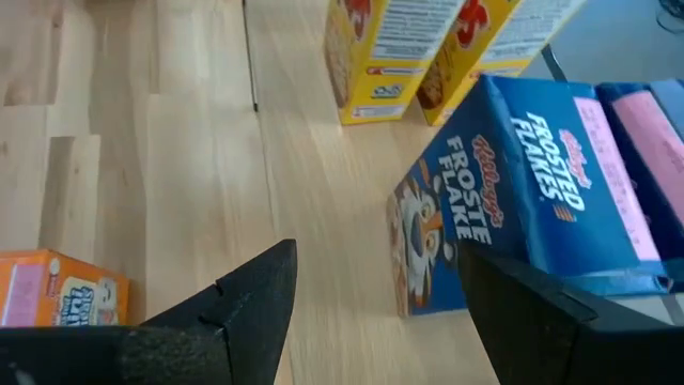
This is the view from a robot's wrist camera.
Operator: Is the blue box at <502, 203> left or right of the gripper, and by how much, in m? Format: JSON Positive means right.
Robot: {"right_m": 0.035}
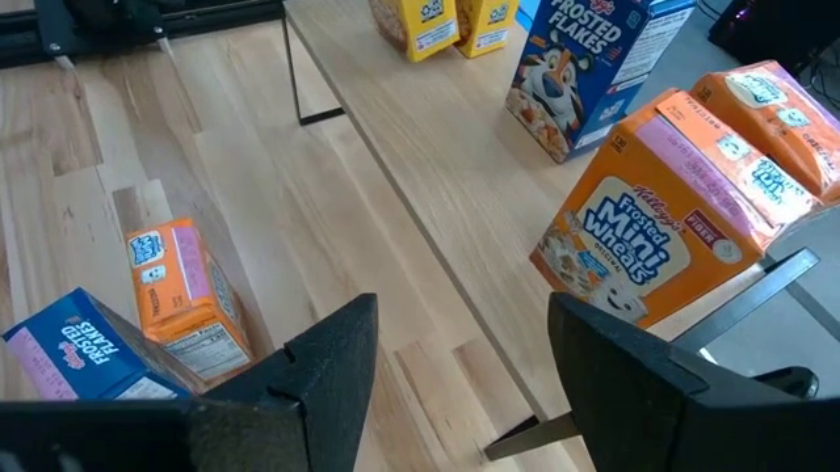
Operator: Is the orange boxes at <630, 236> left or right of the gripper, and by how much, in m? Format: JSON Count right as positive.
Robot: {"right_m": 0.076}
